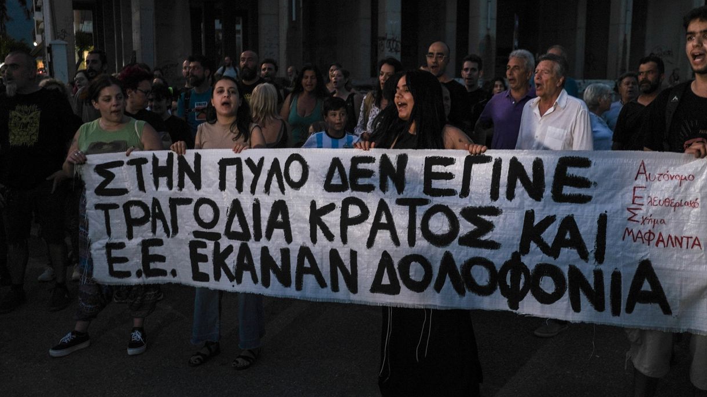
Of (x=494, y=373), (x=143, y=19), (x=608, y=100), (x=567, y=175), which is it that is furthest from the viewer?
(x=143, y=19)

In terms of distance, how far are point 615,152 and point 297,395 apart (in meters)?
2.16

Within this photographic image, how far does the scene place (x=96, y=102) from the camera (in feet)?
14.9

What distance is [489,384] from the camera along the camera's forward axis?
396cm

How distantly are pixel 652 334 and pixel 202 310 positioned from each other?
2640 mm

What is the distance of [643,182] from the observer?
11.0 feet

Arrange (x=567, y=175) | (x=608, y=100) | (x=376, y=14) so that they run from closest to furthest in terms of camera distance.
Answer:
1. (x=567, y=175)
2. (x=608, y=100)
3. (x=376, y=14)

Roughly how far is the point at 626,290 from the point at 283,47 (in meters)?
19.0

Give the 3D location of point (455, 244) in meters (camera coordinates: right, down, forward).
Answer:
(0.55, 0.25, 3.66)

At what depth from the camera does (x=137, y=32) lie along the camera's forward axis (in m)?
20.5

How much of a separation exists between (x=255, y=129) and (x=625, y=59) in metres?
25.6

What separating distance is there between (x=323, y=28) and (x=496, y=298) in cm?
2862

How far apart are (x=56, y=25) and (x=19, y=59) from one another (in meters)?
13.5

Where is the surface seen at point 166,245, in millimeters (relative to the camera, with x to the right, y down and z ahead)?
(-1192, 303, 4336)

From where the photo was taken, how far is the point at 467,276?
3.64m

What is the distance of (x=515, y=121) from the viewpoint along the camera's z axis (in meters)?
5.25

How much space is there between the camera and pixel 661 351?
10.8 feet

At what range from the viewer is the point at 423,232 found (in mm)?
3714

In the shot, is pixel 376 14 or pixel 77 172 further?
pixel 376 14

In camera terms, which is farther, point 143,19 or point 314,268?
point 143,19

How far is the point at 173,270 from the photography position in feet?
14.2

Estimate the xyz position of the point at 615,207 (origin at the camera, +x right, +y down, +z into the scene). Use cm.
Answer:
(132, 5, 340)

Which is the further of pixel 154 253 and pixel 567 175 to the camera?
pixel 154 253
